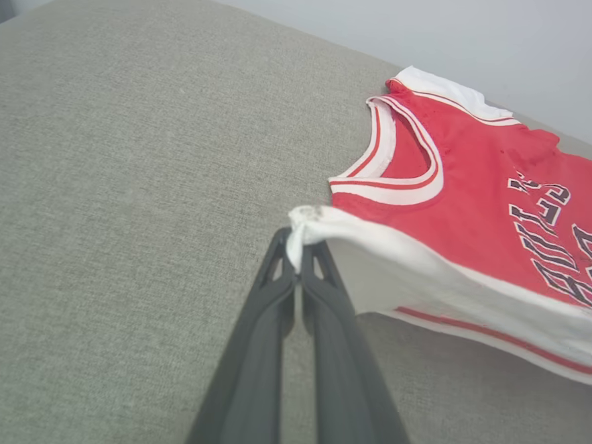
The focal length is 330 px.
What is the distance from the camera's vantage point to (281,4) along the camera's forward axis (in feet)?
1.876

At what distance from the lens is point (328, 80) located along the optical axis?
347 millimetres

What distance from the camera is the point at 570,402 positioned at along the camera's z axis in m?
0.200

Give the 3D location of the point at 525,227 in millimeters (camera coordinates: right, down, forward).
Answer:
(190, 5, 262)

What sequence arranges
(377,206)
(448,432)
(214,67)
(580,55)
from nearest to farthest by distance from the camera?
(448,432), (377,206), (214,67), (580,55)

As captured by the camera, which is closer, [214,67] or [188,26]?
[214,67]

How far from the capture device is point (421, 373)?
0.189 m

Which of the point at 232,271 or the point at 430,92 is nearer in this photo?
the point at 232,271

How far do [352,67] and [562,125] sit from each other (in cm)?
53.1

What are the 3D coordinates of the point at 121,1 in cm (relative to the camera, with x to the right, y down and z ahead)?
(-19.9, -25.2, 36.8)

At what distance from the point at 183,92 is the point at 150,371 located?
212mm

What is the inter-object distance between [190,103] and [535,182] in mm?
322

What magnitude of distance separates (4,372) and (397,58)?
2.193 feet

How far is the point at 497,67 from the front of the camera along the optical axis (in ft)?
1.903

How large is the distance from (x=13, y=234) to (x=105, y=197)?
48mm

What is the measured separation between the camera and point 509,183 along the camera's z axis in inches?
11.36

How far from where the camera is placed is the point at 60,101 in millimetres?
239

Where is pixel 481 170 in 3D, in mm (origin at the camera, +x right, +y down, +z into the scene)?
(170, -47, 292)

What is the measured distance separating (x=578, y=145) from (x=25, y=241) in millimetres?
596

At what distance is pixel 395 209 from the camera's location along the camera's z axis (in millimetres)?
238

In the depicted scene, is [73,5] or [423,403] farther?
[73,5]

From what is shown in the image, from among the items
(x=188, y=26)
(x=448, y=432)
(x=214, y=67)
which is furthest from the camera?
(x=188, y=26)

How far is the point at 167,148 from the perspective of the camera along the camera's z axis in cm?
23.0
